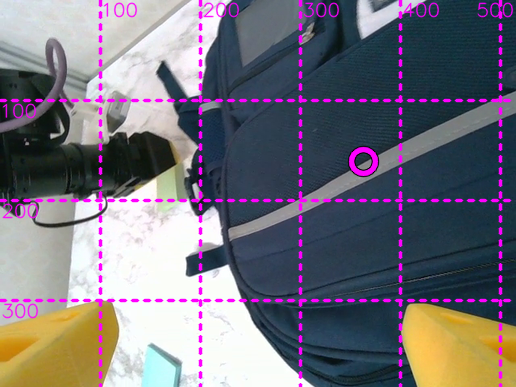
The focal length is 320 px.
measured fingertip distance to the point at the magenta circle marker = 11.3 centimeters.
